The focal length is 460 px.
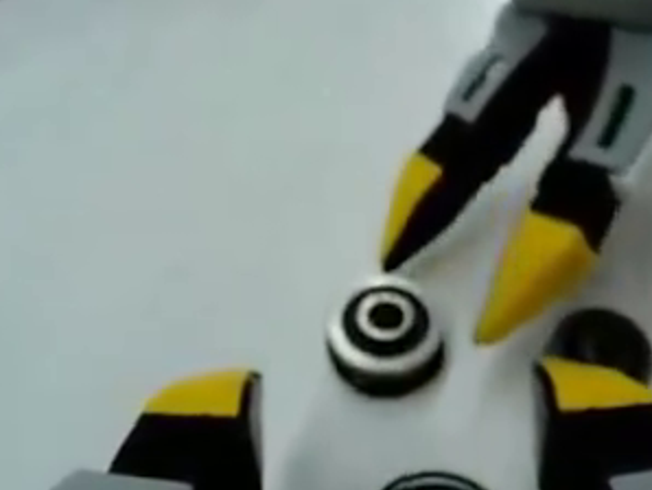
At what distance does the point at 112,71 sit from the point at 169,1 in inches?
7.80

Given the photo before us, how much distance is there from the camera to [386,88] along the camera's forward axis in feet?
0.997

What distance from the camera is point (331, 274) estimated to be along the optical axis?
0.202 m

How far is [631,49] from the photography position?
0.130m

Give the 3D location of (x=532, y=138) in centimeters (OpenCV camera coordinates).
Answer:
(12.3, -6.1, 25.3)

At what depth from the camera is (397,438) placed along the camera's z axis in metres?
0.150

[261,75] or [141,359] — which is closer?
[141,359]

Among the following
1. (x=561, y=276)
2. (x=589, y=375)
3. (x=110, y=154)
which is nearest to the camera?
(x=589, y=375)

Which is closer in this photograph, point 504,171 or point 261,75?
point 504,171

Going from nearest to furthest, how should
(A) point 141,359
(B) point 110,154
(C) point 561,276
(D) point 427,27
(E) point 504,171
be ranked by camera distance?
1. (C) point 561,276
2. (A) point 141,359
3. (E) point 504,171
4. (B) point 110,154
5. (D) point 427,27

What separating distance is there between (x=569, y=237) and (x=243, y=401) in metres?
0.104

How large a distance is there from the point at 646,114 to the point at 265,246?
168mm

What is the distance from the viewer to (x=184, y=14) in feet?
1.510

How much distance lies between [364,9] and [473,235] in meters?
0.308

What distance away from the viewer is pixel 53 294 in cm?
20.4

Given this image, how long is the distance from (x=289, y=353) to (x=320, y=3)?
1.289 ft

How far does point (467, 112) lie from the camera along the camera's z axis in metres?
0.177

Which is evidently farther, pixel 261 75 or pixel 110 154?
pixel 261 75

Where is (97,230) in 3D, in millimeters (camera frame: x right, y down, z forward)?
(-124, -3, 233)

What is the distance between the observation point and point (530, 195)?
22.1 cm

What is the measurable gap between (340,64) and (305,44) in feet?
0.172

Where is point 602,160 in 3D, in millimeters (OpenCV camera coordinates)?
(89, -25, 129)

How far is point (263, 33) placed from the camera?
392mm
